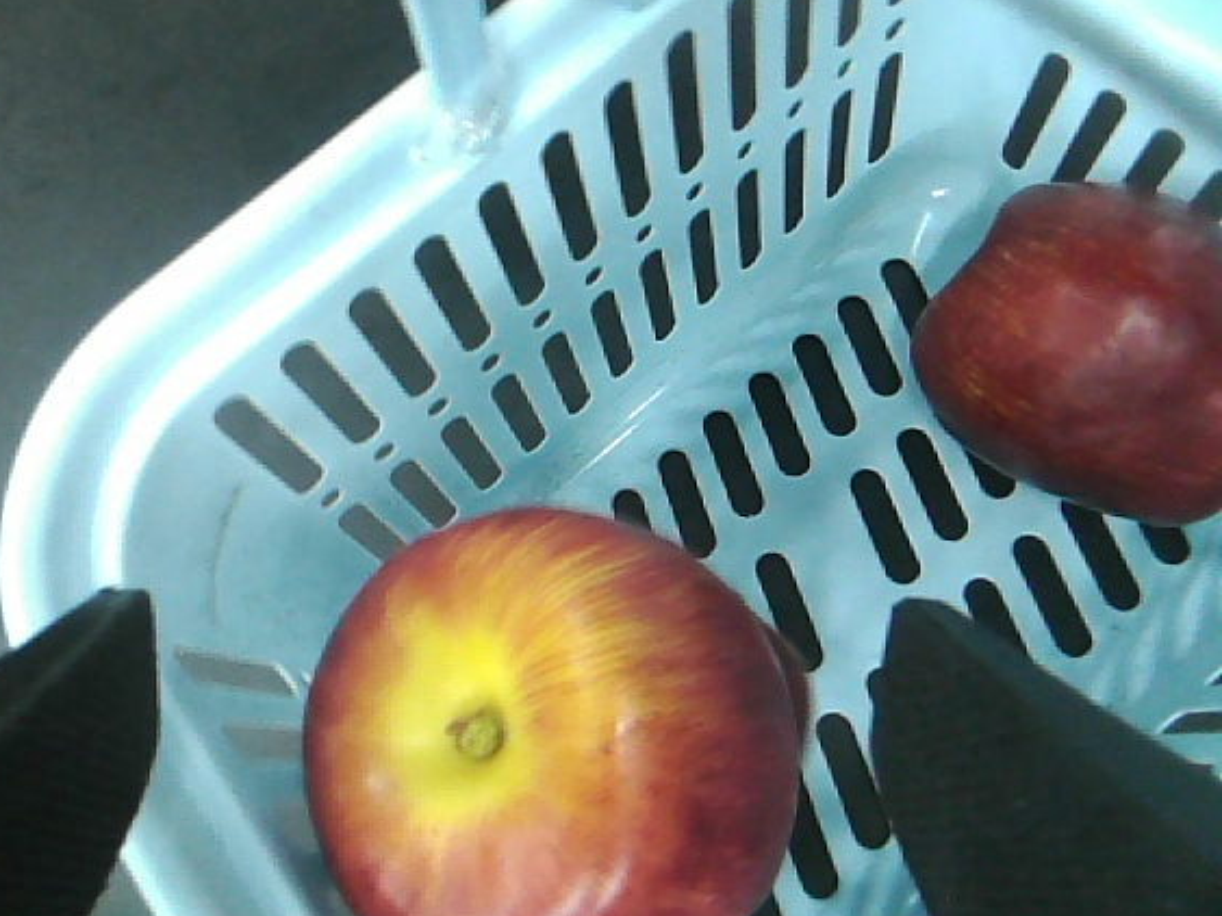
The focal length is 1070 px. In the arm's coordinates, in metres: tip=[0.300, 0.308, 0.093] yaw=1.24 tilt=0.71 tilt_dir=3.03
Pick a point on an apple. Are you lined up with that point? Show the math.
Apple: pixel (558, 721)
Going straight down, the gripper lands at: (574, 689)
Offset right in the picture ≈ -0.002 m
Offset up in the picture ≈ -0.005 m
Picture right, in the arm's axes = (cos(yaw), sin(yaw)) = (cos(1.24), sin(1.24)) = (0.325, 0.946)
Picture up, in the arm's axes = (-sin(yaw), cos(yaw)) = (-0.946, 0.325)
Move = offset right × picture right + offset up × picture up = -0.002 × (0.325, 0.946) + (-0.005) × (-0.946, 0.325) = (0.004, -0.004) m
New position = tip + move = (0.300, 0.308) + (0.004, -0.004) = (0.304, 0.304) m
Length of the move = √(0.004² + (-0.004)²) = 0.006 m
Lined up (within 0.02 m)? 0.006 < 0.02, so yes
